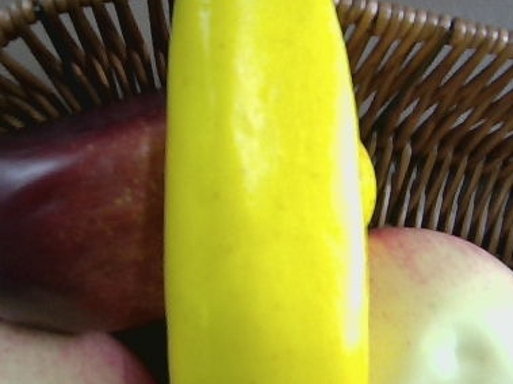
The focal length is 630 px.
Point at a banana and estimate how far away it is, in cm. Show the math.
Position in the image: (267, 269)
Edge pixels: (165, 181), (358, 181)
Size in the image = 358 - 165 = 193 px
True size ≈ 3.8 cm
Depth = focal length · true size / size in the image = 630 · 3.8 / 193 = 12.4 cm
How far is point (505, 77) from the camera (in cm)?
17.4
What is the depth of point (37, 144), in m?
0.156
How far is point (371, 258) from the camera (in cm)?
16.2
